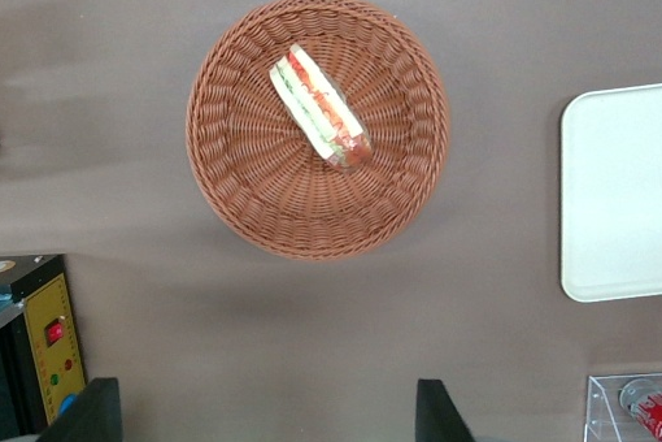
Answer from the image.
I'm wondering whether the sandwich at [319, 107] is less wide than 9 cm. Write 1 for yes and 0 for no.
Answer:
1
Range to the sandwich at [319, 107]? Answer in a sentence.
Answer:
The camera's distance to the sandwich at [319, 107] comes out to 50.6 cm.
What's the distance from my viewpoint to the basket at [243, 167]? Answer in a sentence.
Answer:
The depth of the basket at [243, 167] is 61.4 cm.
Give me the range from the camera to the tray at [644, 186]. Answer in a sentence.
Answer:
The photo places the tray at [644, 186] at a depth of 61.7 cm.
